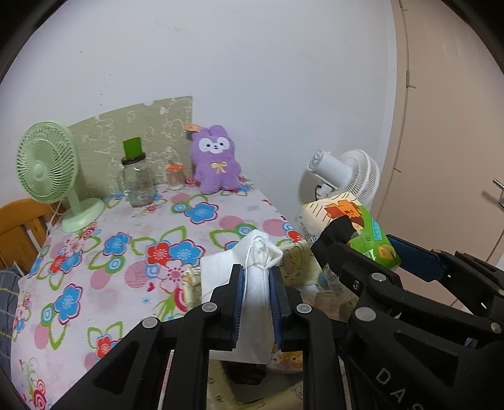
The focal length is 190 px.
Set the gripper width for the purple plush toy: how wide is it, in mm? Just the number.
118
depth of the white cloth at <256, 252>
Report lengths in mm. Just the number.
122
